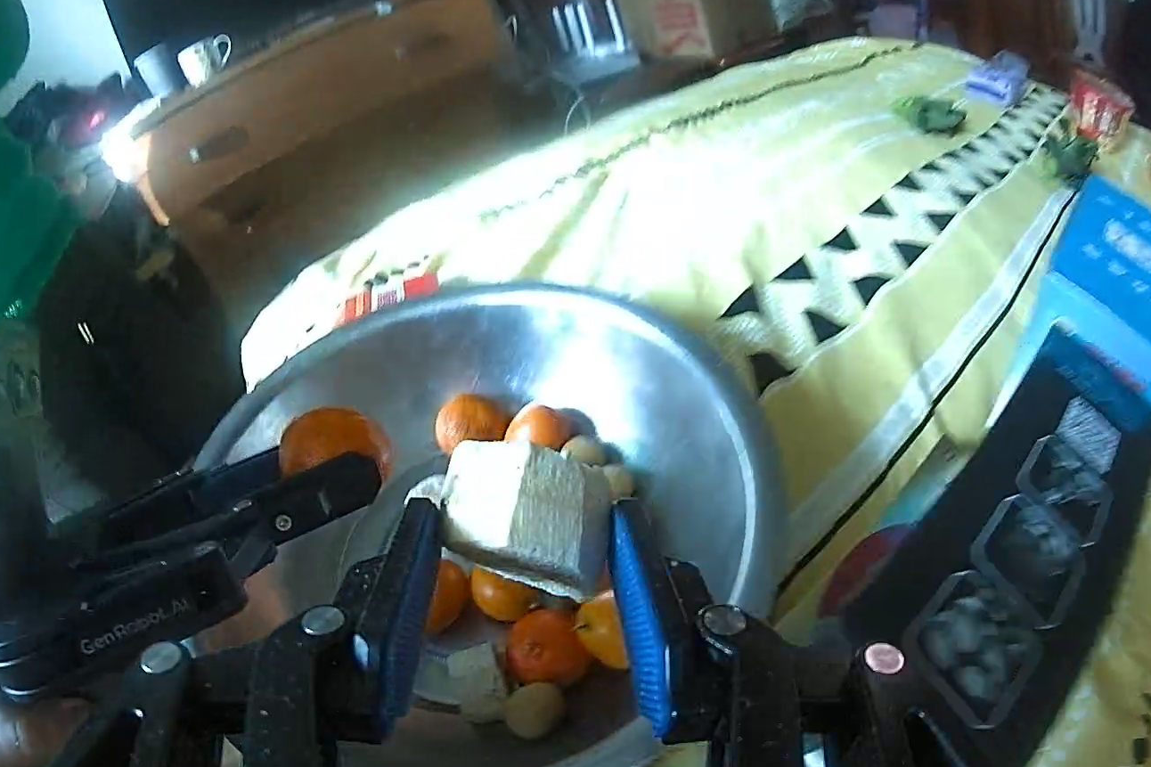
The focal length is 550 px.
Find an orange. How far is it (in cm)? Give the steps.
Pixel: (471, 417)
Edges: (435, 429), (502, 411)
Apparent size = sqrt((502 - 435)^2 + (429 - 411)^2) = 69 px
True size: about 4.1 cm
Depth = focal length * true size / apparent size = 550 * 4.1 / 69 = 32.7 cm
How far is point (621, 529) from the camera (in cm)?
10.9
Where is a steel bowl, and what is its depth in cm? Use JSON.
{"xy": [649, 385], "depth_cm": 28.3}
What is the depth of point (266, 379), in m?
0.307
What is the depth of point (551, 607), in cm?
23.3
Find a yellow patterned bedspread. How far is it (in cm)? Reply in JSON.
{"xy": [862, 264], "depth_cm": 37.9}
